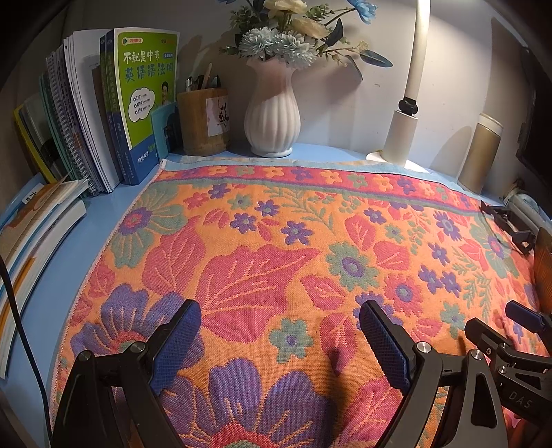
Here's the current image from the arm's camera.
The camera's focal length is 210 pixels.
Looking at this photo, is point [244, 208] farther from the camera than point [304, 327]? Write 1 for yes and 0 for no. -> 1
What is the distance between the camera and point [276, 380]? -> 10.5 centimetres
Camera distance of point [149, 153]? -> 28.8 centimetres
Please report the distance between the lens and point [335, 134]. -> 38.0 centimetres
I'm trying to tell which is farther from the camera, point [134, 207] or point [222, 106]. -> Point [222, 106]
